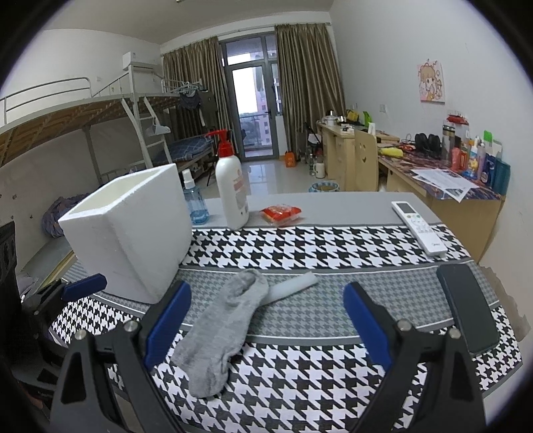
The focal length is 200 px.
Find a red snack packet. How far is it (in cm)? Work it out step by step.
Pixel: (281, 213)
Opposite edges: (263, 218), (301, 210)
Size in pixels = √((301 − 263)² + (218 − 210)²) = 39 px
Physical size ≈ 7.3 cm
Distance from the camera = focal length × physical size / size in pixels = 200 × 7.3 / 39 = 37.4 cm
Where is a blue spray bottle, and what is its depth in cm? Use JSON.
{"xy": [195, 200], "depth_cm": 40.4}
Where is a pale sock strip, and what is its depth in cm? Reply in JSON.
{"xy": [293, 286], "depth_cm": 24.4}
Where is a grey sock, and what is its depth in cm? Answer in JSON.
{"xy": [221, 326], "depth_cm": 20.2}
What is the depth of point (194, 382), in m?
0.142
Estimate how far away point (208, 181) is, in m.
2.910
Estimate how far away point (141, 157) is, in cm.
260.0
